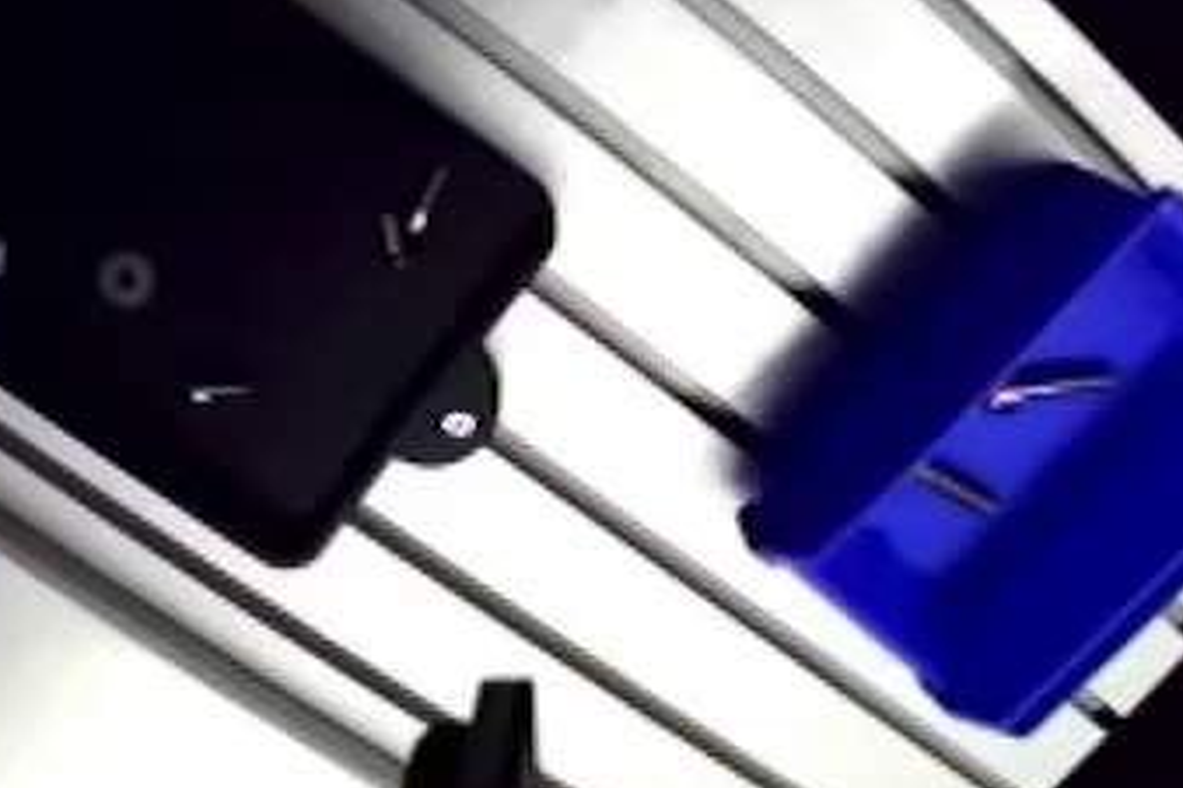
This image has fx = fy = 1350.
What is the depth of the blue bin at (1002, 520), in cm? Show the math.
Physical size ≈ 12.1 cm
Opposite edges: (914, 315), (1178, 591)
Size in pixels = √((1178 − 914)² + (591 − 315)²) = 382 px
Depth = focal length × physical size ÷ size in pixels = 1350 × 12.1 ÷ 382 = 42.8 cm
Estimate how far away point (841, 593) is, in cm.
43.2
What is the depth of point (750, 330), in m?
0.43
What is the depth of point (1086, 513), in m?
0.44
